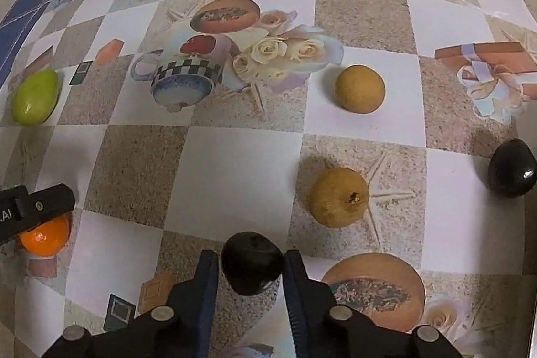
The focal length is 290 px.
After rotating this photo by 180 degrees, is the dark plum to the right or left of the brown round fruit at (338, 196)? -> right
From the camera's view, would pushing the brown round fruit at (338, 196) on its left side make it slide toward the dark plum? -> no
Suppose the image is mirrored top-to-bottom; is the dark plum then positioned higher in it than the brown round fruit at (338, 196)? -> yes
